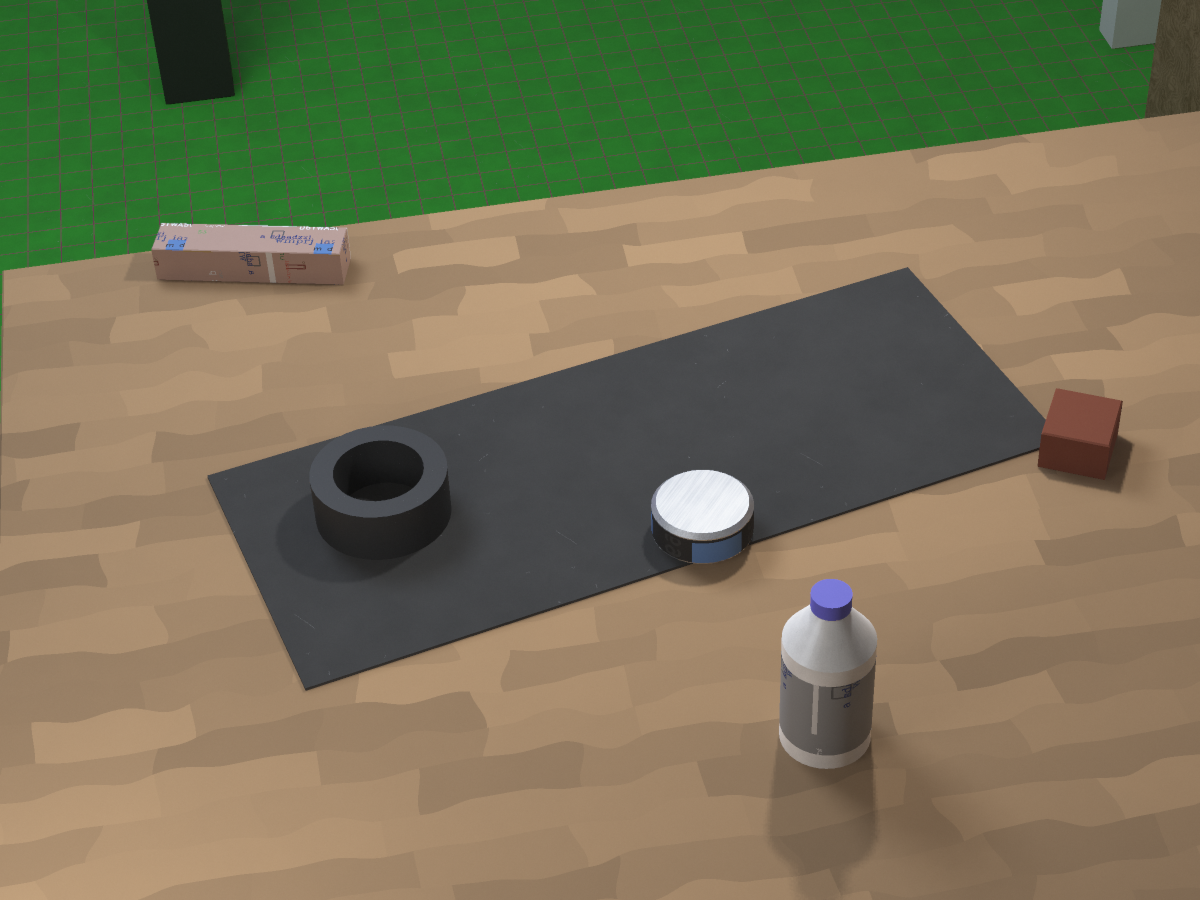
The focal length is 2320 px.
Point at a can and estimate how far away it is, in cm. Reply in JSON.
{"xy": [702, 516], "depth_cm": 189.6}
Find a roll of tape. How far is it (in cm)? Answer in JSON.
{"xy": [385, 518], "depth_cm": 189.1}
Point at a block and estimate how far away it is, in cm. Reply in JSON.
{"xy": [1080, 433], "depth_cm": 195.6}
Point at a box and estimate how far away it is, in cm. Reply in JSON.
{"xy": [251, 253], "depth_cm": 219.5}
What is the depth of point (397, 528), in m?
1.901
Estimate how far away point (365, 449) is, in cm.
196.3
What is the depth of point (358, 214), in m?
3.520
